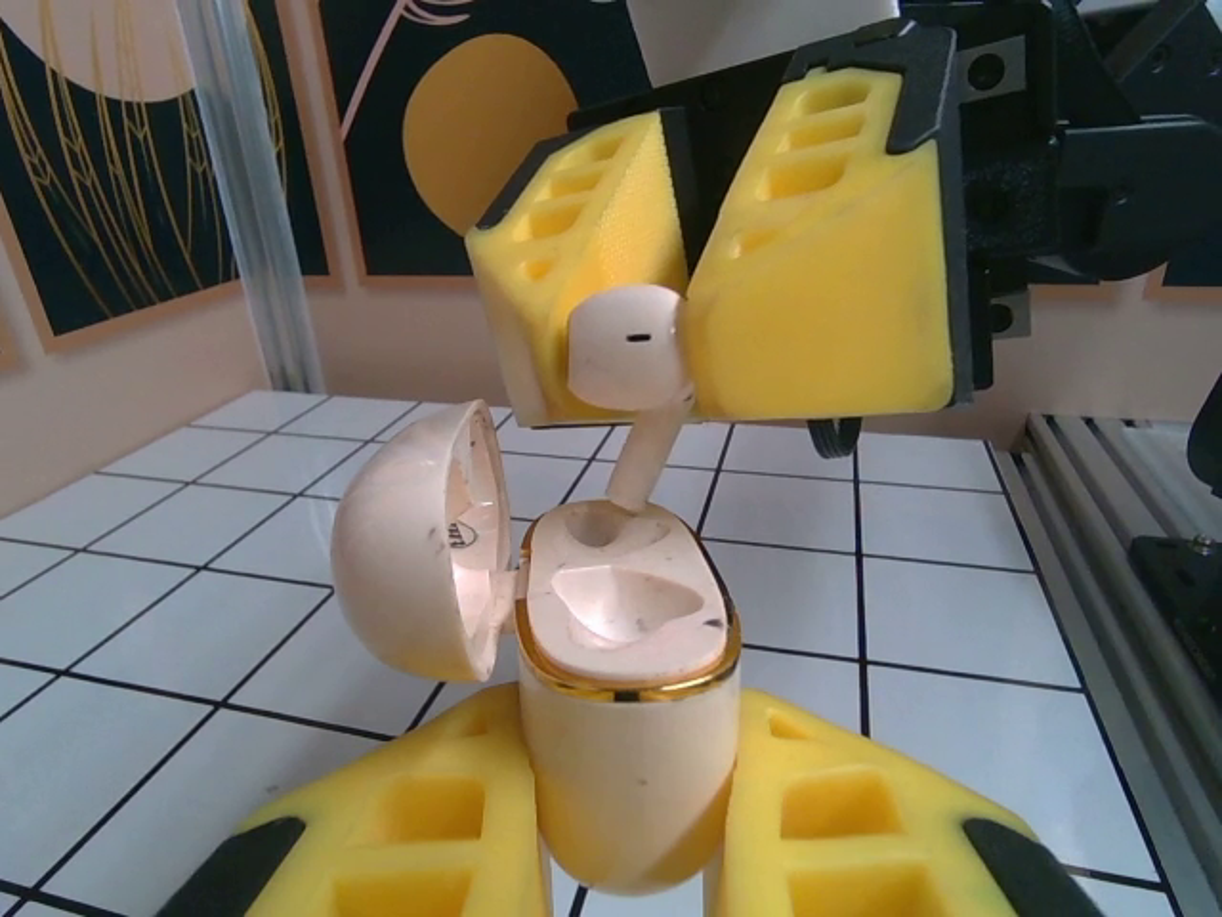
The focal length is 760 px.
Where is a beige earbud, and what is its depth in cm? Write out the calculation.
Location: (625, 358)
Edges: (620, 286), (643, 507)
Span in pixels = √((643 − 620)² + (507 − 286)²) = 222 px
Real span ≈ 2.7 cm
Distance from the camera = focal length × real span / span in pixels = 760 × 2.7 / 222 = 9.2 cm
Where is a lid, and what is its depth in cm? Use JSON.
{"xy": [422, 520], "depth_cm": 7.0}
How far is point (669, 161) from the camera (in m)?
0.14
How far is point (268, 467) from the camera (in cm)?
61.4
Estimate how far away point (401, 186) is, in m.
0.72
